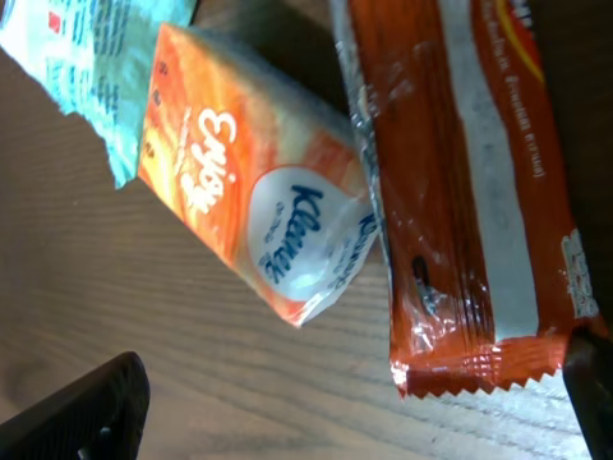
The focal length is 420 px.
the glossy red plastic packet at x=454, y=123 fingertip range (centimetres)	6
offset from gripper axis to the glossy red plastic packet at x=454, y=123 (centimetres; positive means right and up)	(2, 6)
